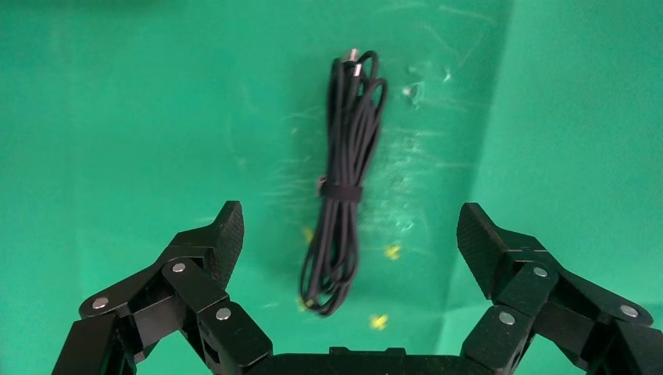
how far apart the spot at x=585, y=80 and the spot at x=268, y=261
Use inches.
It's about 10 in.
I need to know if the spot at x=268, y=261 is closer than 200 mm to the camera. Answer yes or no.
no
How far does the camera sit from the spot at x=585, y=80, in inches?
8 in or so.
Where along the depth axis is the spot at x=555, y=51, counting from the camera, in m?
It's roughly 0.21 m from the lens.
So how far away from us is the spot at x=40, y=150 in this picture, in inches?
12 in.
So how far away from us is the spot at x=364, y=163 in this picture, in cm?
Estimated at 24 cm.
